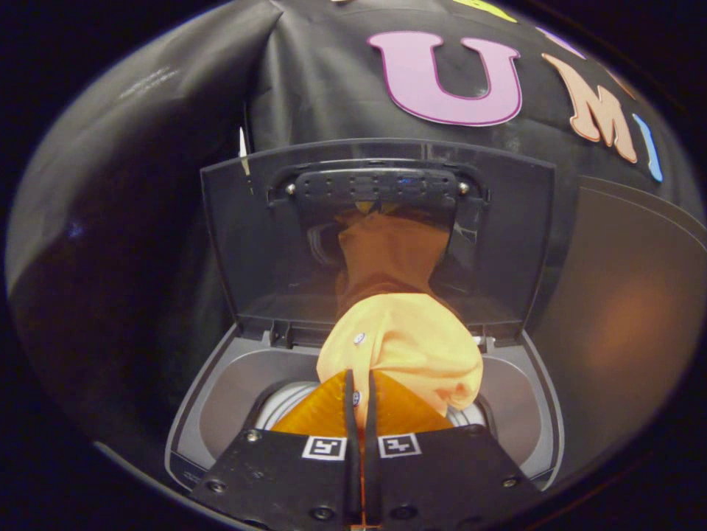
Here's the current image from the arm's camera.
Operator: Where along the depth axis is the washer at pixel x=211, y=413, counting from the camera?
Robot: 15.4 centimetres
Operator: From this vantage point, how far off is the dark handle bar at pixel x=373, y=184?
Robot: 17.1 centimetres
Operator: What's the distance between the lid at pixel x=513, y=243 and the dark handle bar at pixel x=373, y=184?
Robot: 14.0 centimetres
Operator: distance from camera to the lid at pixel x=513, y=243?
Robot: 18.7 centimetres
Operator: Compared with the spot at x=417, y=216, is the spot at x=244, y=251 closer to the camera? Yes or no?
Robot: No
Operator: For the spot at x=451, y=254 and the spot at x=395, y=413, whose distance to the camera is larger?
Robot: The spot at x=451, y=254
